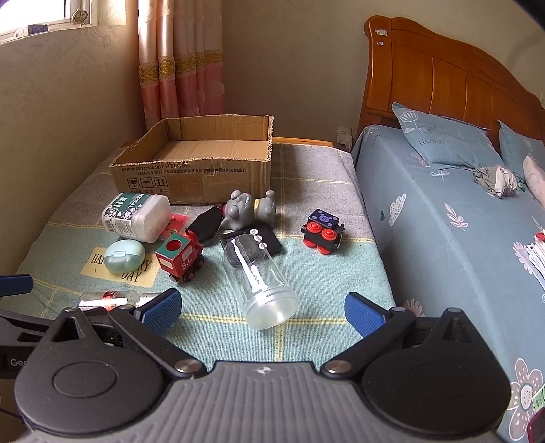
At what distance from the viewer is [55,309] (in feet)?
0.76

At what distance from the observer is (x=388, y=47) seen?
0.88 m

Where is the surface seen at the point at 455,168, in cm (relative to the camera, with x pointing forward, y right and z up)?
(81.7, 80.8, 27.7)

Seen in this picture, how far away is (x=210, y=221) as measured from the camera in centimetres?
34.4

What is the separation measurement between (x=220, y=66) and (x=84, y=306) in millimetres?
1063

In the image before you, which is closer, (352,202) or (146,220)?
(146,220)

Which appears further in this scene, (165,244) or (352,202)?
(352,202)

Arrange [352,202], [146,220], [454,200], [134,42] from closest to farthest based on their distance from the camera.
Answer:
1. [146,220]
2. [352,202]
3. [134,42]
4. [454,200]

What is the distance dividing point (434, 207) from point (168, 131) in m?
0.74

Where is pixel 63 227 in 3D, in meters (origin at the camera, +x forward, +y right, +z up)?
(0.340, -0.347, 0.011)

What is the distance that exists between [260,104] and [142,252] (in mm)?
1215

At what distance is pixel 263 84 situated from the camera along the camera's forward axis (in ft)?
3.87

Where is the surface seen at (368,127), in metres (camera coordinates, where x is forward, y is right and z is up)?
(1.088, 0.513, 0.520)

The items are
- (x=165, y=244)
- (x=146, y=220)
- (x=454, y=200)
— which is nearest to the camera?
(x=165, y=244)

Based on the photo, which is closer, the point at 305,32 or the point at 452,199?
the point at 452,199

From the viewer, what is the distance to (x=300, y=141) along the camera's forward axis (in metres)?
0.59

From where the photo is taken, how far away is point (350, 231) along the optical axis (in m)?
0.35

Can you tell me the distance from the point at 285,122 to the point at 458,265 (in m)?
1.16

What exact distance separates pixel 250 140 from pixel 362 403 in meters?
0.57

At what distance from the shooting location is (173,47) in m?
0.58

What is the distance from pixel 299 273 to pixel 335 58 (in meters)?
1.26

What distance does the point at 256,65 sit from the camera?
1.11m

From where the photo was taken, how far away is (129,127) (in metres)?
0.65
